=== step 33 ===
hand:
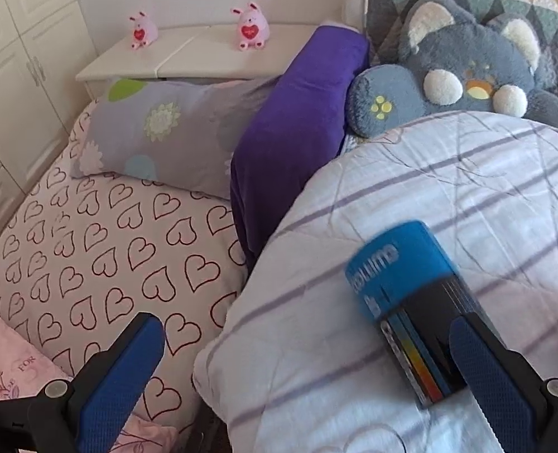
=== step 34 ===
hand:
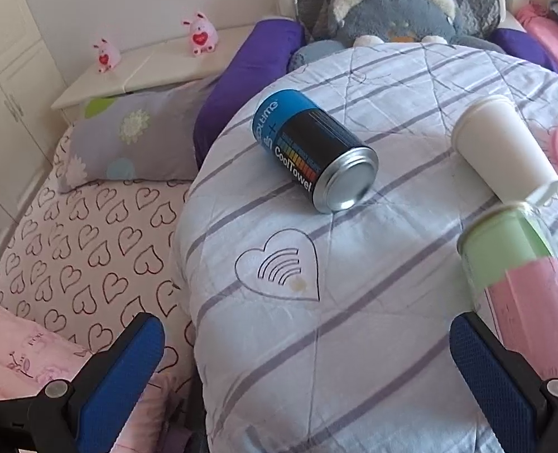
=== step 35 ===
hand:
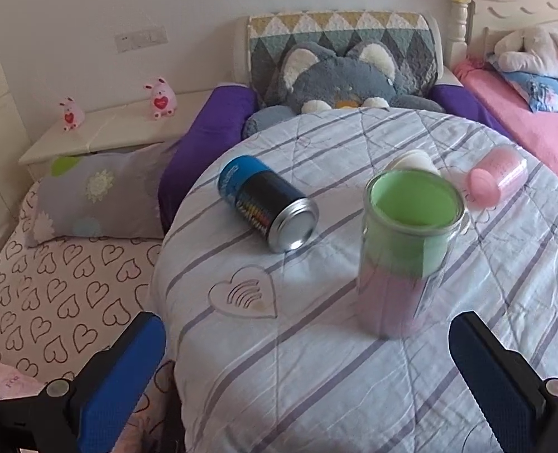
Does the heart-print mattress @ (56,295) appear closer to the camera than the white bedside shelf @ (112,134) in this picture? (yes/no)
yes
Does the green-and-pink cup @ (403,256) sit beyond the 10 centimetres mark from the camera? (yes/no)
yes
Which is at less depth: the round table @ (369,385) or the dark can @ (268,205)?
the round table
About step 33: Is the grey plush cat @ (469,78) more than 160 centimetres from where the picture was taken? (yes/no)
no
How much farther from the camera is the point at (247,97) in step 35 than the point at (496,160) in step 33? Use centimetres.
77.7 centimetres
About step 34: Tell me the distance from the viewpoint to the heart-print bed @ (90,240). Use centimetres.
93.9 centimetres
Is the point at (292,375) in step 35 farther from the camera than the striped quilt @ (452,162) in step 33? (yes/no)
no
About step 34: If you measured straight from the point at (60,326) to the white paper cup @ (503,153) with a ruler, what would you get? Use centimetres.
100.5 centimetres
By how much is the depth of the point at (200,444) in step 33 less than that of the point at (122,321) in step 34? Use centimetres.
14.1 centimetres
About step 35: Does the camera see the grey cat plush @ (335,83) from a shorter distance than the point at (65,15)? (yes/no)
yes
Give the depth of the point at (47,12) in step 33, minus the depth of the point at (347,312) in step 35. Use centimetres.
83.4 centimetres
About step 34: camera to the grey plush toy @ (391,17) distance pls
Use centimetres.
78.0 centimetres
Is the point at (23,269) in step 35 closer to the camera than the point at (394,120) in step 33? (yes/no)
no
